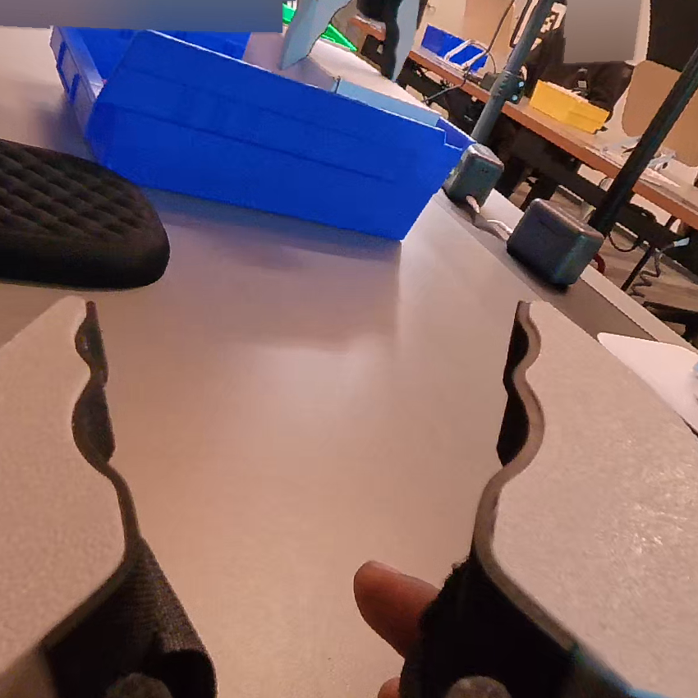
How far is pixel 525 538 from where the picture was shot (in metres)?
0.08

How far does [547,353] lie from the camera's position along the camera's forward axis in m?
0.11

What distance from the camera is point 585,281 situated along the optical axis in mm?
746

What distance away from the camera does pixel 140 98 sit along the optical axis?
1.329 feet

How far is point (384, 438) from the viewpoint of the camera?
328mm

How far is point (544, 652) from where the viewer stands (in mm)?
68

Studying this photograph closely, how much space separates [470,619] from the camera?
0.08m

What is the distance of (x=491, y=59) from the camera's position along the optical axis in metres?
2.94

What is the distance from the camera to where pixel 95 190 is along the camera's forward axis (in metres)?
0.37
